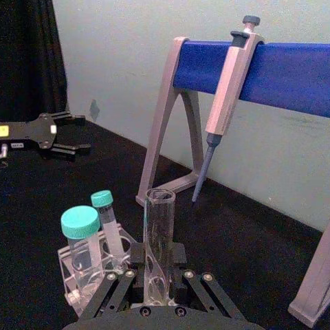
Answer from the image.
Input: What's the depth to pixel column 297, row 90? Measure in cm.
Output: approx. 29.5 centimeters
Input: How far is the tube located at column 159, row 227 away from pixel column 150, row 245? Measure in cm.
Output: approx. 1.2 centimeters
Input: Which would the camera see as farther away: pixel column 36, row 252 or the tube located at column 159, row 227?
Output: pixel column 36, row 252
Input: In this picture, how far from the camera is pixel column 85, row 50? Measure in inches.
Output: approx. 32.4 inches
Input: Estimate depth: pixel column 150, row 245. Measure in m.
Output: approx. 0.144 meters
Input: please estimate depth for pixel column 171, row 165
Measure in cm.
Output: approx. 63.8 centimeters
